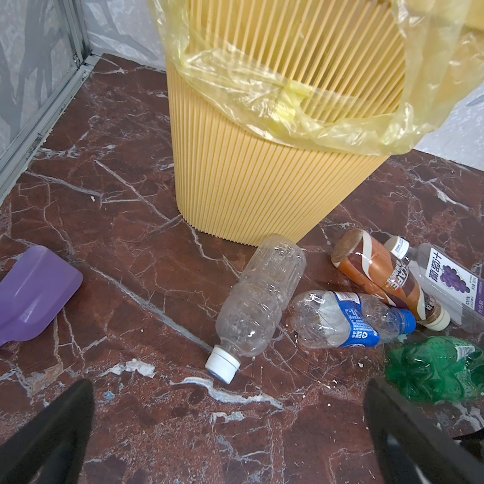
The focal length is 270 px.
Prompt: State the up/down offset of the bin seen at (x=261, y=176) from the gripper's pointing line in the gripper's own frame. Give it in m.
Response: 0.026 metres up.

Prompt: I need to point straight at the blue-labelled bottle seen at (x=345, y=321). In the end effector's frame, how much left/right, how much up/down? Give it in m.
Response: 0.135 metres right / 0.124 metres down.

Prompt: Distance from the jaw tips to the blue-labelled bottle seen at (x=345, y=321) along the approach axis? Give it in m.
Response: 0.171 metres.

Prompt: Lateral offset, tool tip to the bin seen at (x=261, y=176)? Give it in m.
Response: 0.033 metres right.

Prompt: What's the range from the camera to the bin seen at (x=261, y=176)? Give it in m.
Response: 0.247 metres.

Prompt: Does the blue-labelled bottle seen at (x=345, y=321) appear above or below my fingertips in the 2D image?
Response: Above.

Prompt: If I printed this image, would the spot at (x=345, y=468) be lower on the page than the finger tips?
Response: Yes.

